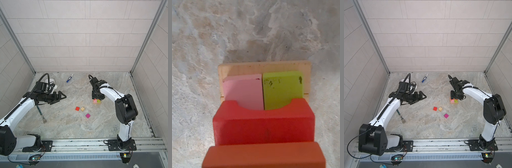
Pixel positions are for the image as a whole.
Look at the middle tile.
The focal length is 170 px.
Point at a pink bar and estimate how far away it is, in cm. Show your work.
Pixel: (242, 90)
Edges: (224, 94), (262, 91)
Apparent size = √((262 − 224)² + (94 − 91)²) = 38 px
True size ≈ 2.9 cm
Distance = focal length × true size / apparent size = 170 × 2.9 / 38 = 13.0 cm
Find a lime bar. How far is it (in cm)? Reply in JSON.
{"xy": [282, 86], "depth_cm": 12.5}
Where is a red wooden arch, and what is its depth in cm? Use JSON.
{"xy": [263, 126], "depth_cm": 10.0}
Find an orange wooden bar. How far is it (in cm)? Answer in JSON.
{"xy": [263, 165], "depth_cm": 8.0}
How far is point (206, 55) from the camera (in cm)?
14.9
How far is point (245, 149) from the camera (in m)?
0.088
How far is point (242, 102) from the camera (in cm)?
12.7
